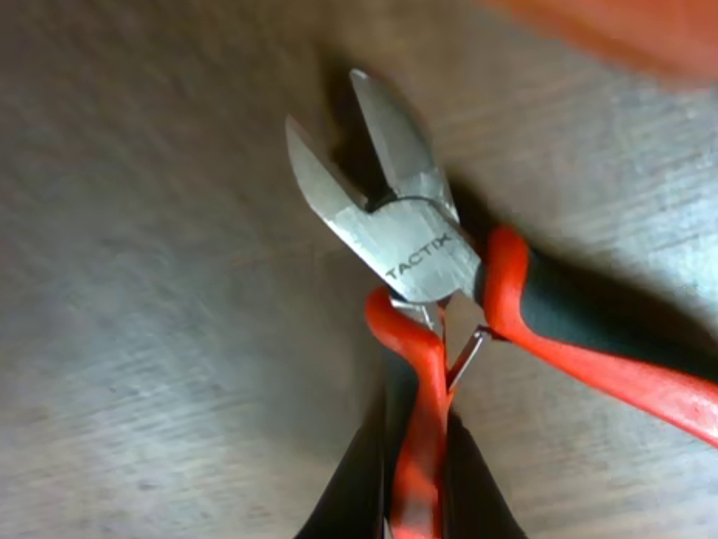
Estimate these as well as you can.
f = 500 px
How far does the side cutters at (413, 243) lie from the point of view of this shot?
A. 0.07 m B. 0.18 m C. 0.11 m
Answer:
A
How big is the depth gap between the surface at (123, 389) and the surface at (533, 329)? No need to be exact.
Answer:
0.03 m
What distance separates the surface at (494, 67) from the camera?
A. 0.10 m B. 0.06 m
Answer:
B
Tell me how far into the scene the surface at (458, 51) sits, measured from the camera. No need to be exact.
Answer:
0.06 m
